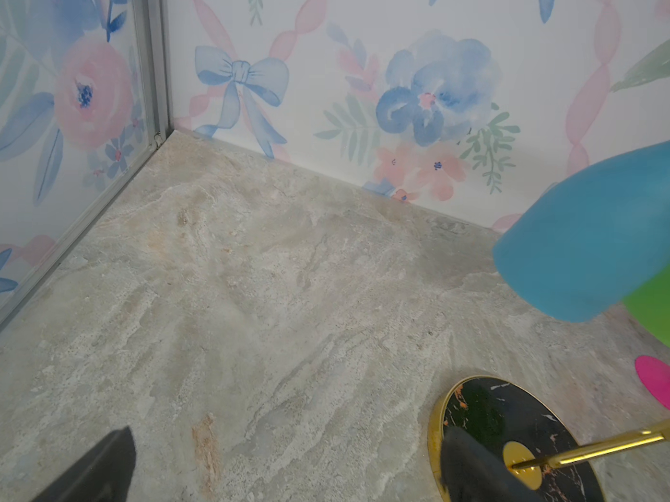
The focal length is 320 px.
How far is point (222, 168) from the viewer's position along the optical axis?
1.531 ft

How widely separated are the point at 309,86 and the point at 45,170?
0.353 m

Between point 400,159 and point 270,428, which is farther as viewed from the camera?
point 400,159

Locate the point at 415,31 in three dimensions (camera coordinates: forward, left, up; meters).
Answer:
(0.435, -0.096, 0.257)

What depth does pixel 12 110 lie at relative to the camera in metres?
0.260

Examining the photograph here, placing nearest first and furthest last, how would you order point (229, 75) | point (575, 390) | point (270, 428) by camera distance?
point (270, 428), point (575, 390), point (229, 75)

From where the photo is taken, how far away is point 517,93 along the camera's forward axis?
18.77 inches

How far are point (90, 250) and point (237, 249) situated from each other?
0.160 meters

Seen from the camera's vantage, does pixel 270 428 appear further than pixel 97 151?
No

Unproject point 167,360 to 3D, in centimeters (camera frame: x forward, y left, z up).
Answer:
(27.6, 15.6, -9.5)

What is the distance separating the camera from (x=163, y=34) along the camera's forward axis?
1.412 feet

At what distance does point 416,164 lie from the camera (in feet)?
1.799

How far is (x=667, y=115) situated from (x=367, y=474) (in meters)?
0.556

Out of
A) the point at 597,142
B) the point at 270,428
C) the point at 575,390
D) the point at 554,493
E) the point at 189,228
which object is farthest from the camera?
the point at 597,142

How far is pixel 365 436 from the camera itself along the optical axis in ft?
0.978

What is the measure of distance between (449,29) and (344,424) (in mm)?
446

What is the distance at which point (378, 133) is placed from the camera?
520mm

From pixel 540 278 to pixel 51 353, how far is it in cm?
39.4

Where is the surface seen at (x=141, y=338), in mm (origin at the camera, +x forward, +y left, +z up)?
(279, 184, -78)

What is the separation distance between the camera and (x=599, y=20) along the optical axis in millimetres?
426

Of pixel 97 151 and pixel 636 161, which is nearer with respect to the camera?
pixel 636 161

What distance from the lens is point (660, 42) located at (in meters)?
0.438

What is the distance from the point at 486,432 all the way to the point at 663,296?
0.547ft
